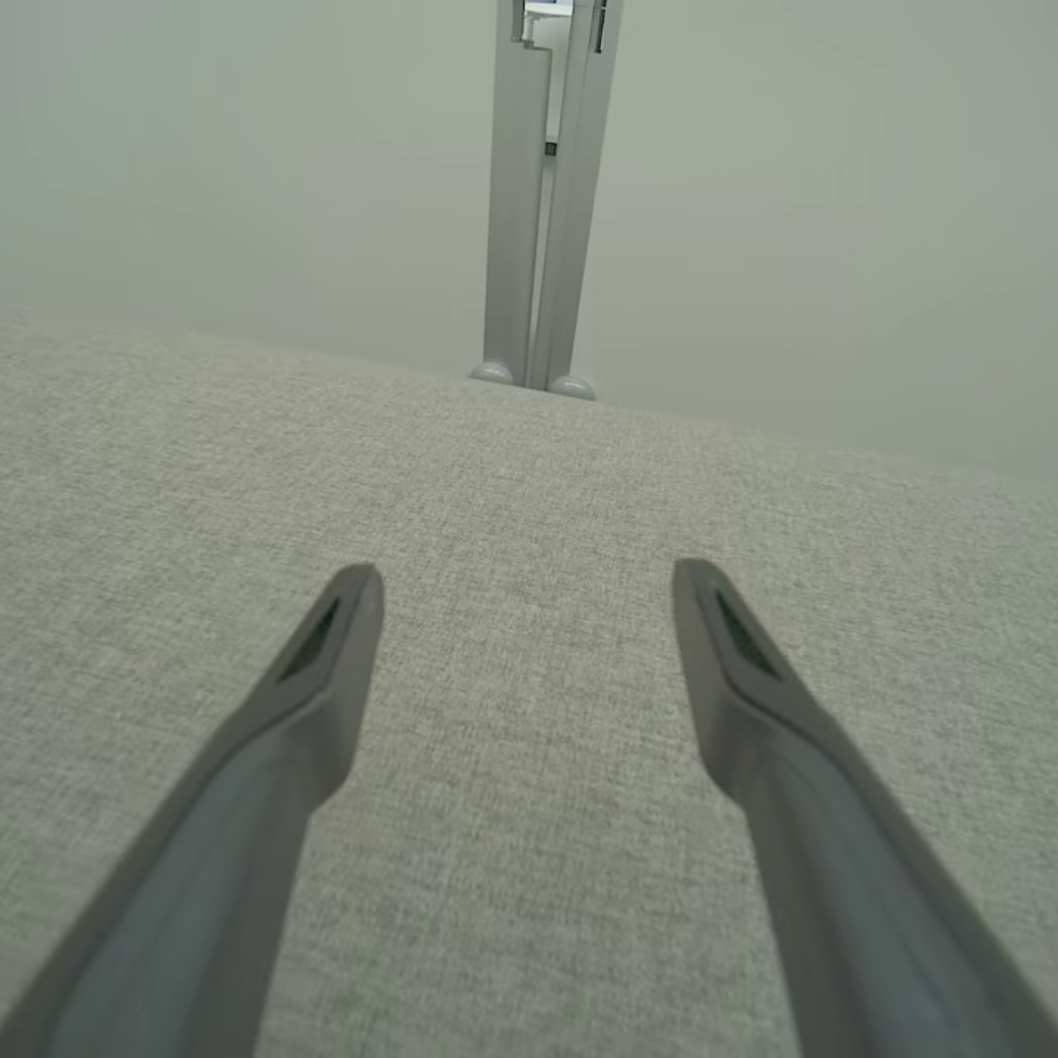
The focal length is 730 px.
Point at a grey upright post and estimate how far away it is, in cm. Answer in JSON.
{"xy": [545, 191], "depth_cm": 52.4}
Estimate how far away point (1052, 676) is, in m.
0.18
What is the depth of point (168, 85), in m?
0.54
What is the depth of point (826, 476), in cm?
25.6
